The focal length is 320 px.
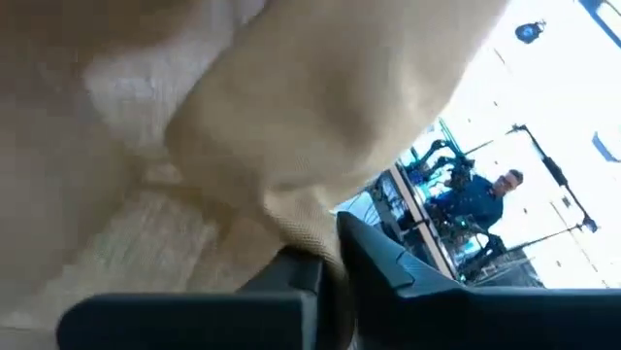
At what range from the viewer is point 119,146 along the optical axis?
0.248 m

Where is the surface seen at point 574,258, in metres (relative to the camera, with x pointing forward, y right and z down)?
(2.167, 1.841, 0.575)

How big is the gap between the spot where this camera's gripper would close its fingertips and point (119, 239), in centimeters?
17.7

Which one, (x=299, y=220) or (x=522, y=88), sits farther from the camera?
(x=522, y=88)

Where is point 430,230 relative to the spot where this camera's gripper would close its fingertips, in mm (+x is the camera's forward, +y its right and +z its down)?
(2052, 815, 363)

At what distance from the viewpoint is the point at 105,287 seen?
190 mm

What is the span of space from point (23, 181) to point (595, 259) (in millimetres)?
2948

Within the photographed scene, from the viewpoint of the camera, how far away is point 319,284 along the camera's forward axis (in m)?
0.065

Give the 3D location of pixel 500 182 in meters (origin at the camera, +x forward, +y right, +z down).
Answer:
(2.373, 1.440, 0.054)

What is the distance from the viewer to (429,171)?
2.504 metres

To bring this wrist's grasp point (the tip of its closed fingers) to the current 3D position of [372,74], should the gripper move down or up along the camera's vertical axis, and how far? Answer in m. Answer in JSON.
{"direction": "up", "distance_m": 0.053}

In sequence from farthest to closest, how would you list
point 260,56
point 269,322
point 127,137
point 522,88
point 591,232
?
point 522,88 → point 591,232 → point 127,137 → point 260,56 → point 269,322

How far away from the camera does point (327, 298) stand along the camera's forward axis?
83 mm

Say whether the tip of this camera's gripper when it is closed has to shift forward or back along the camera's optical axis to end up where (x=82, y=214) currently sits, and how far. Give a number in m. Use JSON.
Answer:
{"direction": "forward", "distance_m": 0.091}

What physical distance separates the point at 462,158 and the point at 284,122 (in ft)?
8.709

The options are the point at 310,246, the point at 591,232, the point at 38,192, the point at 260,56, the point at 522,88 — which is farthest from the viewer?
the point at 522,88

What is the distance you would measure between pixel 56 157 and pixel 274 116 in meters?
0.175

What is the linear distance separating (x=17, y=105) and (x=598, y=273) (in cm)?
294.9

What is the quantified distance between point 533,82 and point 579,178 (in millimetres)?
805

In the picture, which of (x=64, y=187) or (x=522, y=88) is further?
(x=522, y=88)

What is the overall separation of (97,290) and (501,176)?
2.699 metres

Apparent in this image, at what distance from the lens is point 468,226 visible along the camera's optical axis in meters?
2.372

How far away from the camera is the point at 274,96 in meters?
0.110

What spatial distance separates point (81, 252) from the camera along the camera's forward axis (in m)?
0.188

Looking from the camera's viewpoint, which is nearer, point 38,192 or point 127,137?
point 38,192

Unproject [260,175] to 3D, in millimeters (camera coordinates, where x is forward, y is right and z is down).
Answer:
(106, -17, 0)

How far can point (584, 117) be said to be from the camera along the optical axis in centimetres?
230.9
